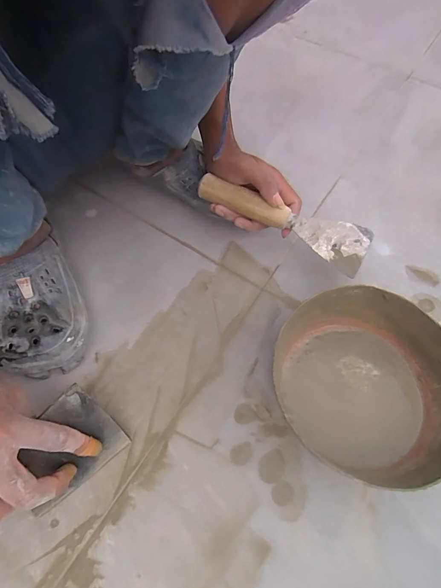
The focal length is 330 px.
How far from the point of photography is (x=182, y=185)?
0.457m

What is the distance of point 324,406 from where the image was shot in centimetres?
35.9

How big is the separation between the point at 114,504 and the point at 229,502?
11.1 cm

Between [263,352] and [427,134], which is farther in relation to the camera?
[427,134]

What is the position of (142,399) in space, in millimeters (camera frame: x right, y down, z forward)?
(-86, 117, 364)

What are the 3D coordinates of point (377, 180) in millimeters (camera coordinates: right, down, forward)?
(252, -182, 531)

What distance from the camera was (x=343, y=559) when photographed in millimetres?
302

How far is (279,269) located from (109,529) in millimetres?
344

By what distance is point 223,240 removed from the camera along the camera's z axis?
0.468 metres

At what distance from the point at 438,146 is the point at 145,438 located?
64.4cm

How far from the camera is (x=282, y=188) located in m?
0.414

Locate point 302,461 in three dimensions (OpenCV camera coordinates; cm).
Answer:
(8.5, 17.4, 34.2)

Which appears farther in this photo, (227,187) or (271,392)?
(227,187)

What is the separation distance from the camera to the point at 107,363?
38.1 cm

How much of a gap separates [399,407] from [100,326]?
1.160ft

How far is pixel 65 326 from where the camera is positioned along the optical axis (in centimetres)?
35.7

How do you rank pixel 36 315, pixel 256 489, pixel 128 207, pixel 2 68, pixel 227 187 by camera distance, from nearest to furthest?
pixel 2 68
pixel 256 489
pixel 36 315
pixel 227 187
pixel 128 207

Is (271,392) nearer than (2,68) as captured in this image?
No

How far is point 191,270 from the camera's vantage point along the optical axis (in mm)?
444

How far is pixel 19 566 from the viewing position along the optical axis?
294mm

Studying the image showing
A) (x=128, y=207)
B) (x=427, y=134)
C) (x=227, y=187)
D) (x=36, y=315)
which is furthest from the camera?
(x=427, y=134)

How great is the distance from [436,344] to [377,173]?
0.315 metres

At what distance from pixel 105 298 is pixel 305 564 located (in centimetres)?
35.1
